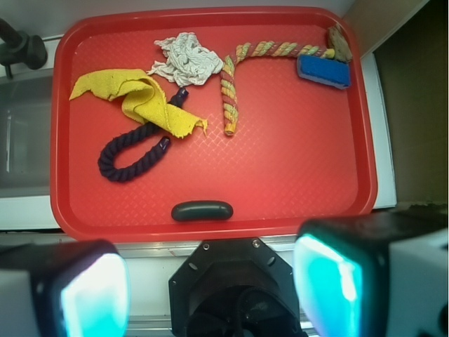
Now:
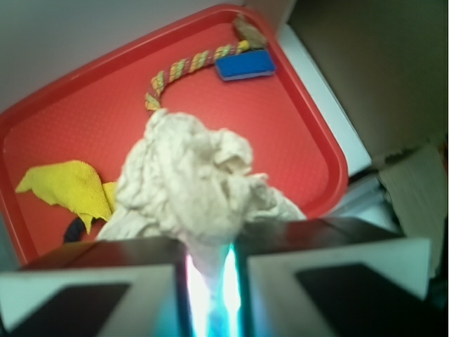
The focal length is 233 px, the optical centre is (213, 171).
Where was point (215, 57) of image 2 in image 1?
[300, 52]
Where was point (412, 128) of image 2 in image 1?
[446, 186]
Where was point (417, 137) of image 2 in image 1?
[448, 196]
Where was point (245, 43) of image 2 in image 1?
[332, 51]
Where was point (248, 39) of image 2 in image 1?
[336, 49]
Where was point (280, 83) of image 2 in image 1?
[347, 100]
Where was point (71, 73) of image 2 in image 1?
[167, 11]
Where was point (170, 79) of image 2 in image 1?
[253, 54]
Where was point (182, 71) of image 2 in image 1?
[266, 51]
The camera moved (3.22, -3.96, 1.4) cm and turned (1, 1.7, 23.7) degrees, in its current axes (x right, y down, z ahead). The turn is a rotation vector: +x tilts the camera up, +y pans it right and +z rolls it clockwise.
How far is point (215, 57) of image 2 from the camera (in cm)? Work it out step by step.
In image 1: (300, 52)
Lens distortion: too large to triangulate
Depth by eye: about 29.1 cm
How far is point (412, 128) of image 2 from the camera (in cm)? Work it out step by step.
In image 1: (446, 186)
Lens distortion: too large to triangulate
Depth by eye: about 22.9 cm
